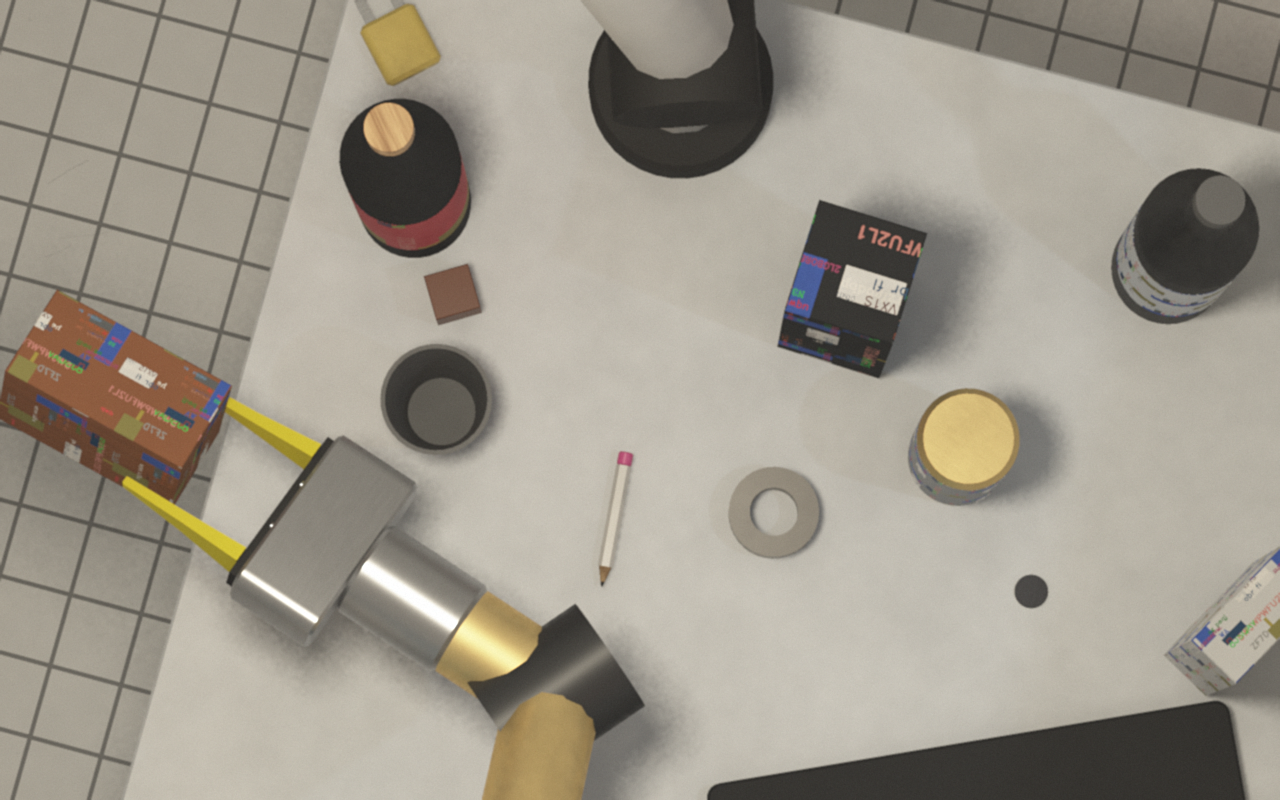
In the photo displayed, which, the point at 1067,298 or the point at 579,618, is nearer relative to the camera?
the point at 579,618

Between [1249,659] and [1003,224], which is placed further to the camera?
[1003,224]

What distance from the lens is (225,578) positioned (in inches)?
123.25

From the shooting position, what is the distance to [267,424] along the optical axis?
2.962 meters

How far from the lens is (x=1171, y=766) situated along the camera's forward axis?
3101 millimetres

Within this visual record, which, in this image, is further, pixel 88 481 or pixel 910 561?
pixel 88 481

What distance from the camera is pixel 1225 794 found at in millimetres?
3099

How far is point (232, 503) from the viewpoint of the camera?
313.6 cm

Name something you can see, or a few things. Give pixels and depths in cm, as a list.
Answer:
- coin [1031, 591]: 312.4 cm

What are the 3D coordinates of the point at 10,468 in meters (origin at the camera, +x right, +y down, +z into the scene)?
(-0.513, 0.056, 3.833)

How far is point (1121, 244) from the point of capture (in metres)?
3.082

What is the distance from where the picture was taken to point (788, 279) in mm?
3150

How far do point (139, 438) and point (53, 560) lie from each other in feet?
3.074

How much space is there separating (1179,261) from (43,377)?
711mm

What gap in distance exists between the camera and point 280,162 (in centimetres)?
385.9

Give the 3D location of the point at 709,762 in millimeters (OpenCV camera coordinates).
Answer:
(46, 240, 3115)

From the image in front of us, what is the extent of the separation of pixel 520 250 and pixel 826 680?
353 mm

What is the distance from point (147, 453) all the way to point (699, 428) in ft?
1.353
